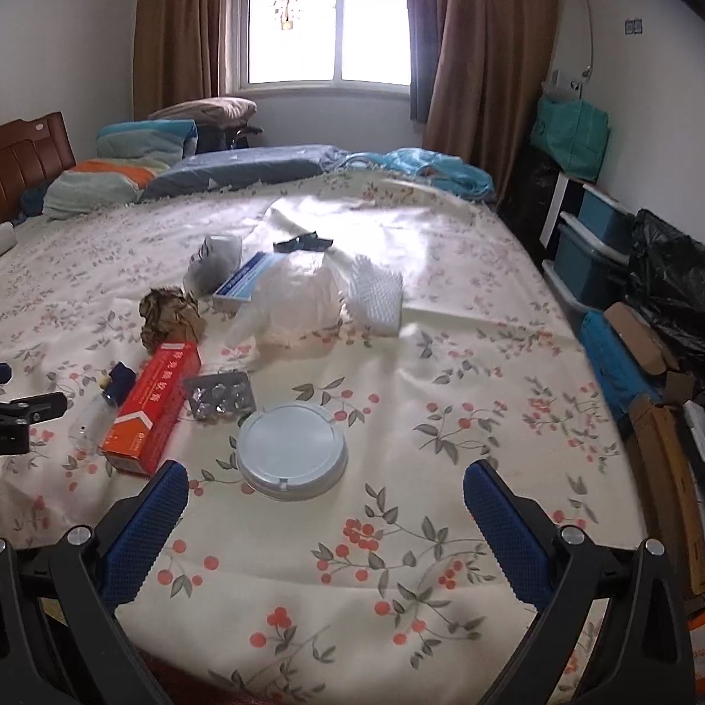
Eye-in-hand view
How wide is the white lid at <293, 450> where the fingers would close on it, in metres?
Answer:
0.086 m.
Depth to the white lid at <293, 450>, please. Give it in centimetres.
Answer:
25.4 cm.
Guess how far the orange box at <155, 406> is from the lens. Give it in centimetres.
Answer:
26.4 cm.
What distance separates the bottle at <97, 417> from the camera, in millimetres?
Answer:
289 mm.
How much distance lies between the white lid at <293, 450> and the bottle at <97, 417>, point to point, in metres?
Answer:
0.208 m.
